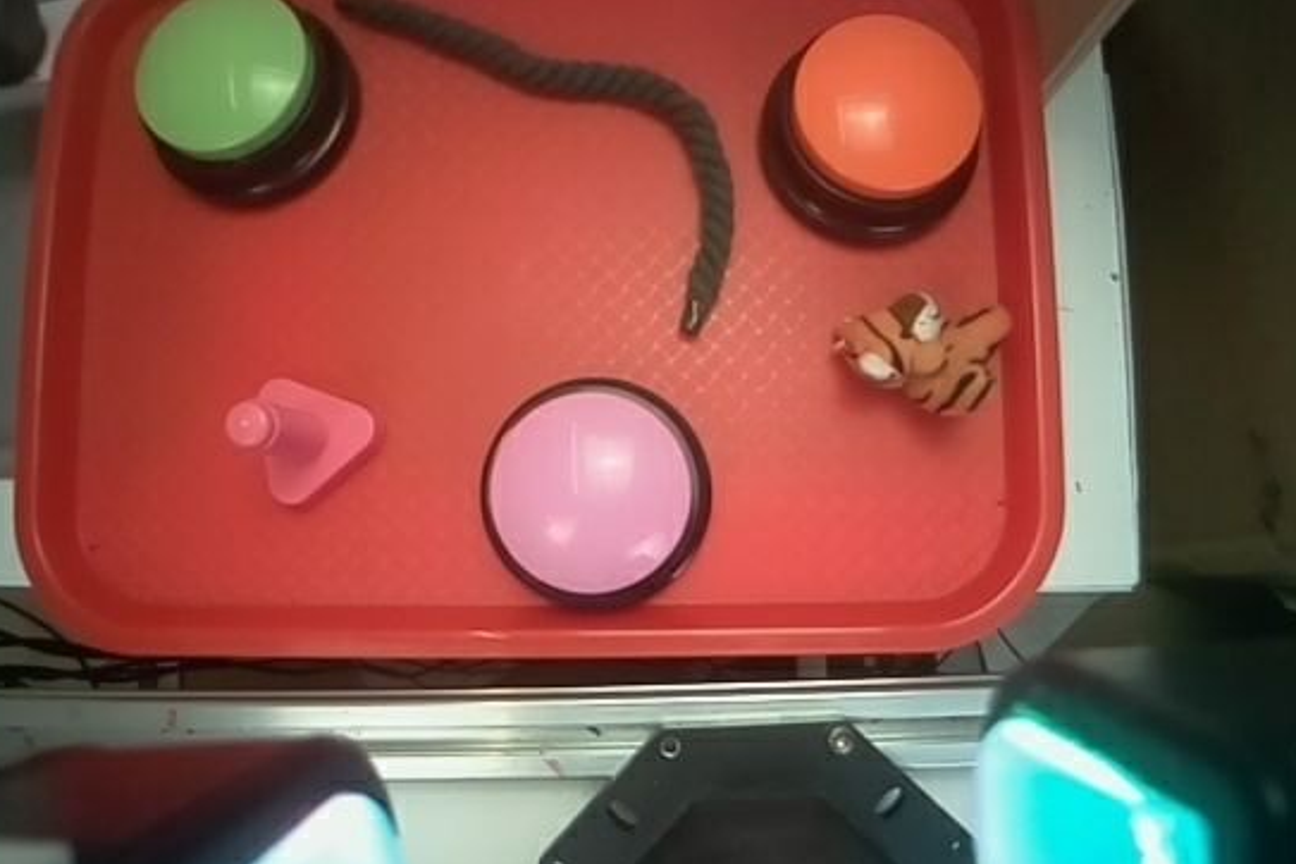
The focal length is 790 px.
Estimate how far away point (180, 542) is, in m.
0.295
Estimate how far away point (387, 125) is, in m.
0.312
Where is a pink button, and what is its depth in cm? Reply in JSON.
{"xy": [597, 490], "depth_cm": 26.7}
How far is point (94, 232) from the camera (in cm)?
30.5
